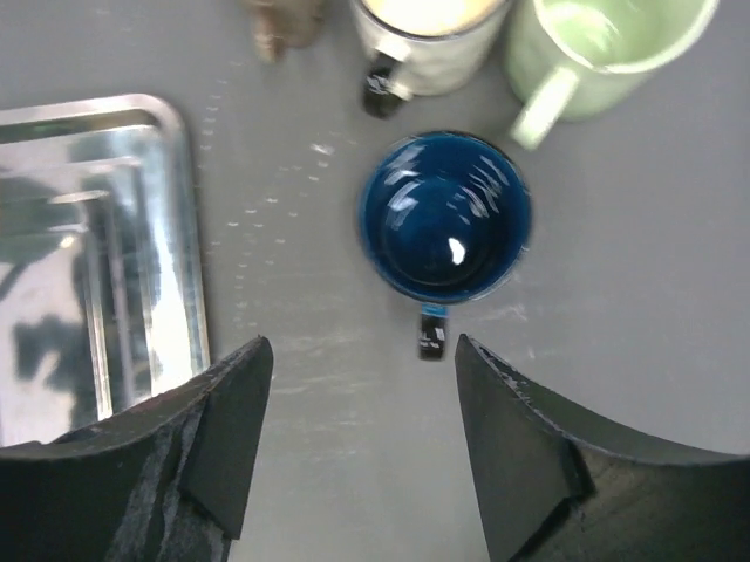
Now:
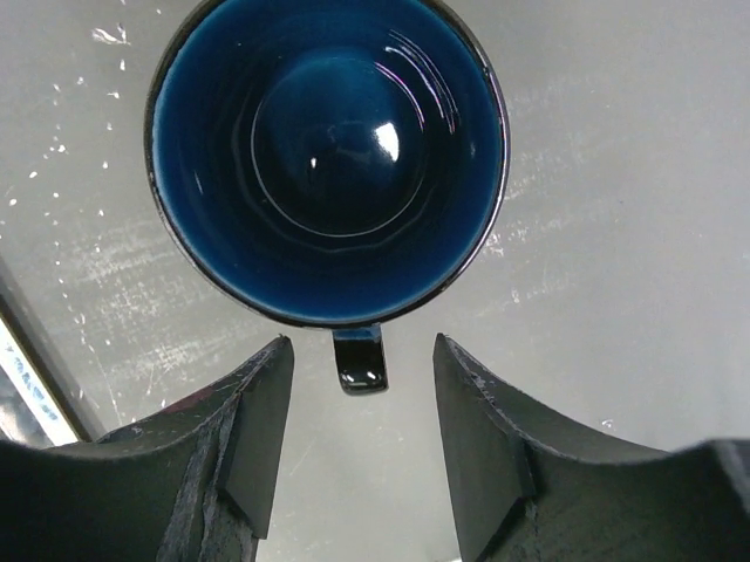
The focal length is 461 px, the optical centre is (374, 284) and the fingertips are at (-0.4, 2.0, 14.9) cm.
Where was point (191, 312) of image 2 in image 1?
[312, 316]
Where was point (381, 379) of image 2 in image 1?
[441, 348]
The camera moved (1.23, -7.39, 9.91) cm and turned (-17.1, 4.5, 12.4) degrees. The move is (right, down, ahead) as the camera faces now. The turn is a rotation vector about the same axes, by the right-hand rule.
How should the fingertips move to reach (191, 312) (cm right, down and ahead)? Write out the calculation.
In image 1: (312, 316)
Lens distortion: small
Corrected for the turn = (312, 316) rotated by (17.1, -4.5, -12.4) degrees = (266, 194)
Parallax in y = 194 - 312 = -118 px
Pixels from centre = 194 - 284 = -90 px
Depth = (focal length · move down - pixels from centre · move ahead) / parallax = (461 · (-7.39) - (-90) · 9.91) / (-118) = (-3406.79 - (-891.9)) / (-118) = -2514.89 / (-118) = 21.3 cm
Right of the camera = (x - centre x) · depth / focal length = (191 - 374) · 21.3 / 461 = -8.5 cm
Down from the camera = (y - centre y) · depth / focal length = (312 - 284) · 21.3 / 461 = 1.3 cm
Offset = (right, down, depth) - fingertips = (-8.5, 1.3, 21.3) - (-0.4, 2.0, 14.9) = (-8.1, -0.7, 6.4) cm
Would the fingertips close on that exact spot? no
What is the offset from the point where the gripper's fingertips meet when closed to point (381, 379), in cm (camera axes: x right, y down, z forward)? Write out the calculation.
In image 1: (441, 348)
Lens distortion: small
Corrected for the turn = (441, 348) rotated by (17.1, -4.5, -12.4) degrees = (402, 198)
Parallax in y = 198 - 379 = -181 px
Pixels from centre = 198 - 284 = -86 px
Depth = (focal length · move down - pixels from centre · move ahead) / parallax = (461 · (-7.39) - (-86) · 9.91) / (-181) = (-3406.79 - (-852.26)) / (-181) = -2554.53 / (-181) = 14.1 cm
Right of the camera = (x - centre x) · depth / focal length = (381 - 374) · 14.1 / 461 = 0.2 cm
Down from the camera = (y - centre y) · depth / focal length = (379 - 284) · 14.1 / 461 = 2.9 cm
Offset = (right, down, depth) - fingertips = (0.2, 2.9, 14.1) - (-0.4, 2.0, 14.9) = (0.6, 0.9, -0.8) cm
Would the fingertips close on that exact spot? yes
